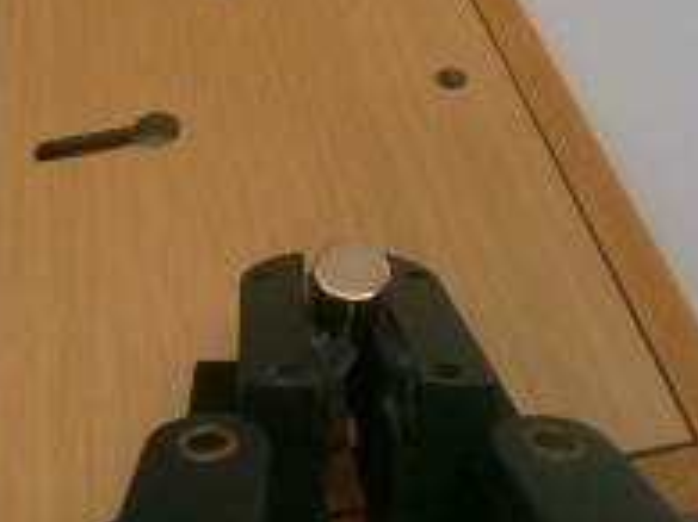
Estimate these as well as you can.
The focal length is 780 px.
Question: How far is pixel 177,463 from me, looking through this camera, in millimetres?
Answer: Approx. 65mm.

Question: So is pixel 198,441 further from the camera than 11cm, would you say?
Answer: Nope.

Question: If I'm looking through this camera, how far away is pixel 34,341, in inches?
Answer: Approx. 5in.

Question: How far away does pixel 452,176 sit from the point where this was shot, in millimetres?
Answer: Approx. 144mm.

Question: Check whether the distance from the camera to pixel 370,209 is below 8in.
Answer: Yep.

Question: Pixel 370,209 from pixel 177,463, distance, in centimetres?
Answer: Approx. 8cm.

